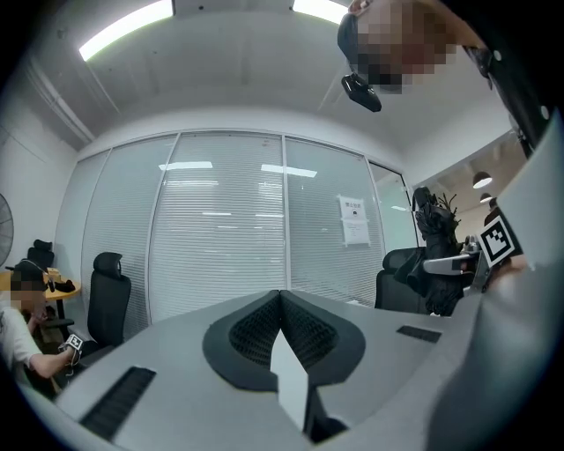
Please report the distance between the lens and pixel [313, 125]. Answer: It's roughly 127.9 centimeters from the lens.
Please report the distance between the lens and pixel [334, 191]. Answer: It's roughly 112.9 centimeters from the lens.
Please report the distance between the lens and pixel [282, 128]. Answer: It's roughly 118.1 centimeters from the lens.
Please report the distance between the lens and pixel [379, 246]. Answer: It's roughly 112.2 centimeters from the lens.
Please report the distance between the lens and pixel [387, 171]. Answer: It's roughly 145.5 centimeters from the lens.
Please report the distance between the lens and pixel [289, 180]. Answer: It's roughly 106.2 centimeters from the lens.
